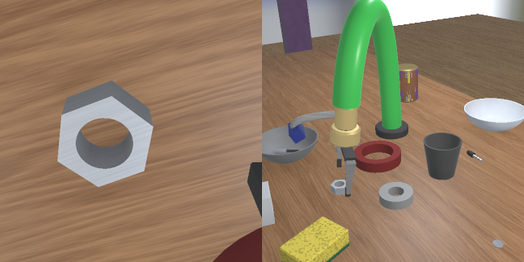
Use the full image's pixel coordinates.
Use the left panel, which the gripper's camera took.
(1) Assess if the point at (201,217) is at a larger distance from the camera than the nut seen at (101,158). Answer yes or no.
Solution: Yes.
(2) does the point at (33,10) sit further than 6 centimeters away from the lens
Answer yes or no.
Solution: Yes.
